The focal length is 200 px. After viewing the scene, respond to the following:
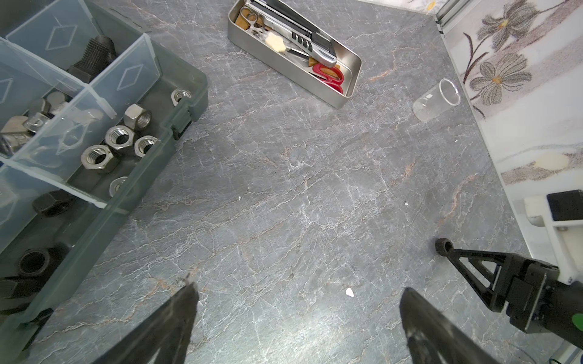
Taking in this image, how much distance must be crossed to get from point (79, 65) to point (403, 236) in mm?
430

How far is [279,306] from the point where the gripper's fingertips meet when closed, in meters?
0.164

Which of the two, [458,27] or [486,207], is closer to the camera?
[486,207]

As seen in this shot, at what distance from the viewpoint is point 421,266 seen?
31.3 centimetres

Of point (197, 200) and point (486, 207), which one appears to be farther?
point (486, 207)

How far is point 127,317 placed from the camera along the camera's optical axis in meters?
0.188

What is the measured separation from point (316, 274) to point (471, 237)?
12.13 inches

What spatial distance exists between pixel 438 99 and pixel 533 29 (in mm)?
308

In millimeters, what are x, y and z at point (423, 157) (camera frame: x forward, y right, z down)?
(373, 230, -38)

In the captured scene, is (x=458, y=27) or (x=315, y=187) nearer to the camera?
(x=315, y=187)

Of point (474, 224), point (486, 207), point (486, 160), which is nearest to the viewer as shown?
point (474, 224)

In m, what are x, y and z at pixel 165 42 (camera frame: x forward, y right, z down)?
(0.262, -0.170, -0.165)

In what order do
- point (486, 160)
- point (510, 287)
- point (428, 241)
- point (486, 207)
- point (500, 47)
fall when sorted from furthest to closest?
point (500, 47) > point (486, 160) > point (486, 207) > point (428, 241) > point (510, 287)

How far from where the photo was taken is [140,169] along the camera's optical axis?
0.579 feet

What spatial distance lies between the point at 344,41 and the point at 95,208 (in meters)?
0.427

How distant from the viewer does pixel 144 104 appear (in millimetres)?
233

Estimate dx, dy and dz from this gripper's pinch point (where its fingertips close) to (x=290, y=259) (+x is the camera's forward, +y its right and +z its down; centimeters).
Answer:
(15.6, -0.8, 4.0)

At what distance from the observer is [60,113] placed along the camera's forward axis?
0.158 meters

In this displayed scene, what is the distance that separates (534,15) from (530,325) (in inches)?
22.23

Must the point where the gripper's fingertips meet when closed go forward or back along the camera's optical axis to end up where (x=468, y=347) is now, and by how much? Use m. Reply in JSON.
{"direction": "back", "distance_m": 0.032}

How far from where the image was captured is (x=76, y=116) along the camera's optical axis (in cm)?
17.1

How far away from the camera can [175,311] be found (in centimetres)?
7.8

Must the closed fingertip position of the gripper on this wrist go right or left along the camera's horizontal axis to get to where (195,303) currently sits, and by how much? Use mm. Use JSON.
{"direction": "left", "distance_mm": 48}

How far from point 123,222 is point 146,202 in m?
0.025

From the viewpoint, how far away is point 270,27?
31.0cm

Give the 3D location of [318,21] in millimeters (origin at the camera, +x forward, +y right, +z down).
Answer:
(366, 36, -266)

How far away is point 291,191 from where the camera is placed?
271 millimetres
